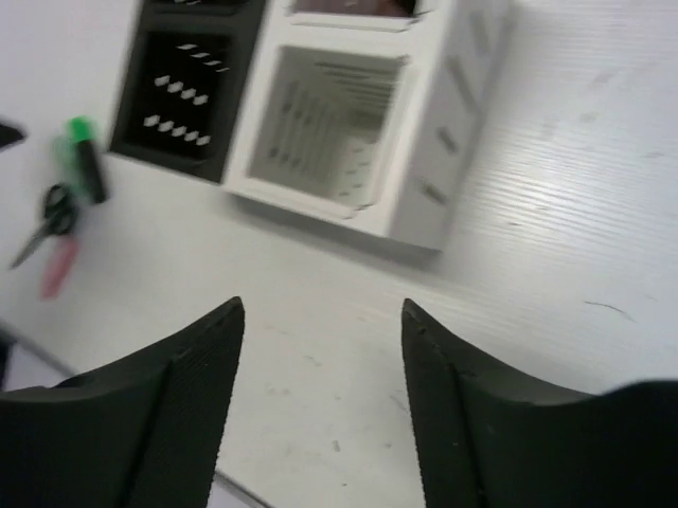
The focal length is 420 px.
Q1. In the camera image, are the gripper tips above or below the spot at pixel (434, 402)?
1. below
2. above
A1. 2. above

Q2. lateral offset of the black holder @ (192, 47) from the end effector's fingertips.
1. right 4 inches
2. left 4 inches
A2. 2. left 4 inches

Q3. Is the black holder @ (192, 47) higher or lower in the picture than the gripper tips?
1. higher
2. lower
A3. 1. higher

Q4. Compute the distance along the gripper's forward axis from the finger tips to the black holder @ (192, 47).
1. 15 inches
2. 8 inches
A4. 2. 8 inches

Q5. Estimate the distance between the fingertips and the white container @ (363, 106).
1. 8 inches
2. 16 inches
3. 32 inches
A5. 1. 8 inches

